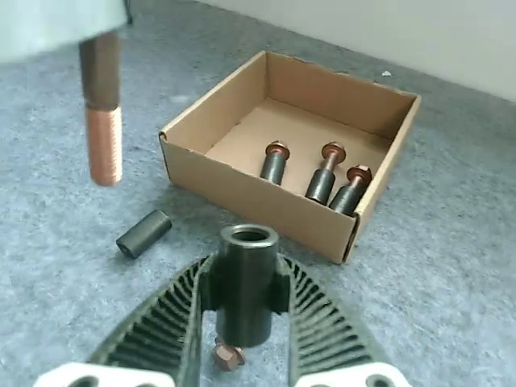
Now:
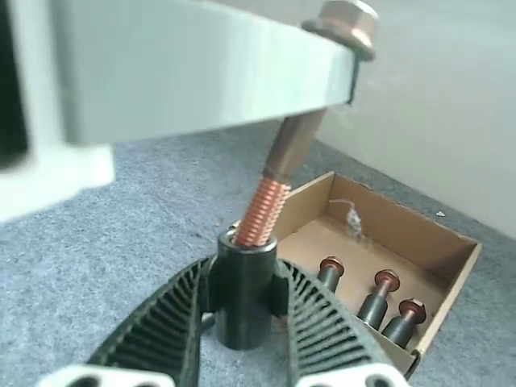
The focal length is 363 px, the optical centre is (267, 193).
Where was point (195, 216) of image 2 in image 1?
[131, 130]
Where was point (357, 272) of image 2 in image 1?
[304, 151]
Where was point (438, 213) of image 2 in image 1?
[384, 73]
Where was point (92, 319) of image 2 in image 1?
[44, 252]
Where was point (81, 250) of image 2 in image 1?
[13, 190]
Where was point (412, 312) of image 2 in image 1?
[359, 177]
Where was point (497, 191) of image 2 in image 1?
[439, 37]
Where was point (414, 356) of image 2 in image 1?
[354, 218]
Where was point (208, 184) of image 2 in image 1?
[138, 92]
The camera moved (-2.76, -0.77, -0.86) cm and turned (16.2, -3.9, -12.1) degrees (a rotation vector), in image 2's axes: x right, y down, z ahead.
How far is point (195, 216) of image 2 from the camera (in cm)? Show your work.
In image 1: (131, 130)
Lens distortion: small
With the camera's turn undone = (131, 130) rotated by (-16.2, 3.9, 12.1) degrees = (166, 209)
Parallax in x = 166 - 195 = -29 px
Pixels from centre = 166 - 267 = -101 px
Depth = (focal length * move right - pixels from centre * move ahead) / parallax = (363 * (-2.76) - (-101) * (-0.86)) / (-29) = (-1001.88 - 86.86) / (-29) = -1088.74 / (-29) = 37.5 cm
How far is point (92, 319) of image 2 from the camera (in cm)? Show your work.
In image 1: (44, 252)
Lens distortion: small
With the camera's turn undone = (44, 252) rotated by (-16.2, 3.9, 12.1) degrees = (44, 311)
Parallax in x = 44 - 92 = -48 px
Pixels from centre = 44 - 267 = -223 px
Depth = (focal length * move right - pixels from centre * move ahead) / parallax = (363 * (-2.76) - (-223) * (-0.86)) / (-48) = (-1001.88 - 191.78) / (-48) = -1193.66 / (-48) = 24.9 cm
